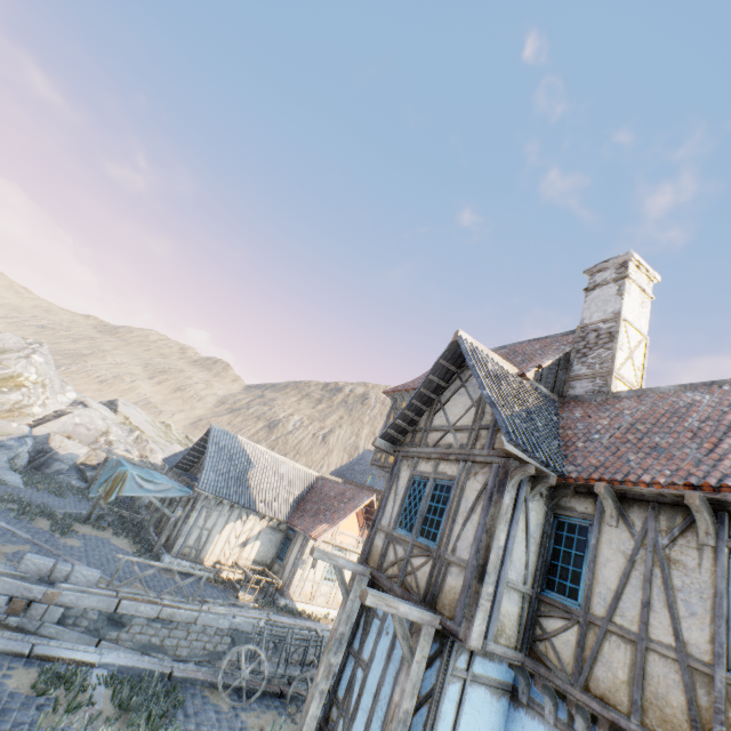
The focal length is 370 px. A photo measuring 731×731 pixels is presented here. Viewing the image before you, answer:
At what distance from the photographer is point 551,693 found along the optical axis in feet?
18.8

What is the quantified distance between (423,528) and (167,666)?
7.39 meters

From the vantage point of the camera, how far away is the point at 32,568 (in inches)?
416

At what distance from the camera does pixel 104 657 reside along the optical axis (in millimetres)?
8375

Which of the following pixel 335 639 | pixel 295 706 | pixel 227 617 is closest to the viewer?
pixel 335 639

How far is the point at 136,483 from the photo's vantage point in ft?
53.0

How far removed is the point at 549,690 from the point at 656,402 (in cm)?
583

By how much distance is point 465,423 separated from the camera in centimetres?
834

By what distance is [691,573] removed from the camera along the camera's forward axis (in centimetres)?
475

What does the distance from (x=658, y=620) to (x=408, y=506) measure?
15.5 ft

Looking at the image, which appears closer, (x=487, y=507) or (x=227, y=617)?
(x=487, y=507)

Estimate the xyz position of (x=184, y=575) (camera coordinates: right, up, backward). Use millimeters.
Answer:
(-7995, -9256, -16141)

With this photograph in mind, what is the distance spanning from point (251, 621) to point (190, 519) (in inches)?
216

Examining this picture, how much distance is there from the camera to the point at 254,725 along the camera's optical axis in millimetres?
8484

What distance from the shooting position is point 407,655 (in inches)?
232

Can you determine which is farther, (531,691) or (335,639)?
(335,639)

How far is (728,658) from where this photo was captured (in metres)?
4.14

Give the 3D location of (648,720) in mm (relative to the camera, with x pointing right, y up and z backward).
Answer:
(3429, -4302, -4434)

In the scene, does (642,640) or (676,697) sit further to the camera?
(642,640)

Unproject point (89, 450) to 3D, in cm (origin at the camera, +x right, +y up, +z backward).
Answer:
(-1949, -601, -2583)

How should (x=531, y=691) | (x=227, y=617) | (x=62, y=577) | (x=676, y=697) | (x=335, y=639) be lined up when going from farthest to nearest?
(x=227, y=617) > (x=62, y=577) > (x=335, y=639) > (x=531, y=691) > (x=676, y=697)

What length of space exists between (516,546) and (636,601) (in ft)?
5.55

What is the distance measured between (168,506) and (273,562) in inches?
253
